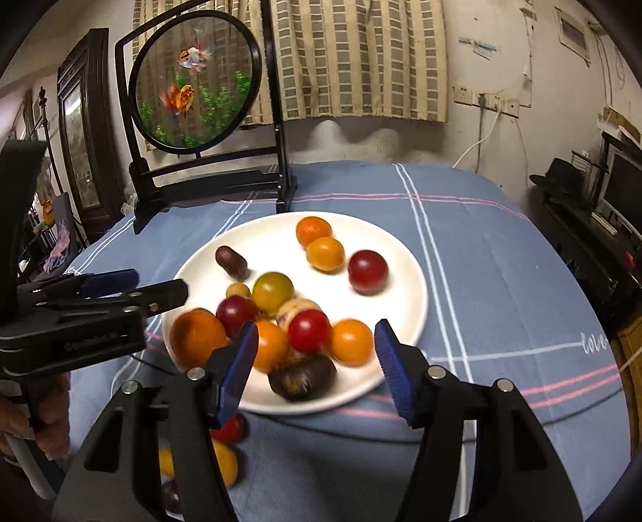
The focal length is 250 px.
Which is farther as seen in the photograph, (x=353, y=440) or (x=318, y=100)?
(x=318, y=100)

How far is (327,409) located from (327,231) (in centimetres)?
19.5

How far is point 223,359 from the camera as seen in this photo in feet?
0.28

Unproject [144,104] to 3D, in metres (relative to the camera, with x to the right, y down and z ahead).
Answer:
(-0.356, -0.323, 0.333)

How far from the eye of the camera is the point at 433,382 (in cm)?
6.8

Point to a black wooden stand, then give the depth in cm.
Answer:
(209, 189), 45.1 cm

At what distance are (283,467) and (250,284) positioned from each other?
0.624 feet

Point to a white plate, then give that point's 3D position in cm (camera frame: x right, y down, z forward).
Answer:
(405, 281), at (8.6, 1.9, 22.9)

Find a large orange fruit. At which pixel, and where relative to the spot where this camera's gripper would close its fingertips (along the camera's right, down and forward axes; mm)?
[197, 333], offset (-86, 14, 25)

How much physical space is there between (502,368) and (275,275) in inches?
8.64

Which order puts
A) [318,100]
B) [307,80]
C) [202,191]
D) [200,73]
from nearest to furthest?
[200,73] → [202,191] → [307,80] → [318,100]

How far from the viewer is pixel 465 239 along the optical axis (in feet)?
0.93

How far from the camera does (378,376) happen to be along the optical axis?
5.73 inches

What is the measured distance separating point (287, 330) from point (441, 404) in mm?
128

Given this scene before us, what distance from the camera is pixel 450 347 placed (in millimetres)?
178

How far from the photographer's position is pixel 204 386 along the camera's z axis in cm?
6.9

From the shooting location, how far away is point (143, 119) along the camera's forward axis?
35.5 cm

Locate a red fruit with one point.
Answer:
(231, 430)

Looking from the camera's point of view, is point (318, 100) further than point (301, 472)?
Yes

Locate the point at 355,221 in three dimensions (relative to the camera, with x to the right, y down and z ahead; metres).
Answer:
(0.047, -0.050, 0.301)

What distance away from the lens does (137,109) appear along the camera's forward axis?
1.106 ft
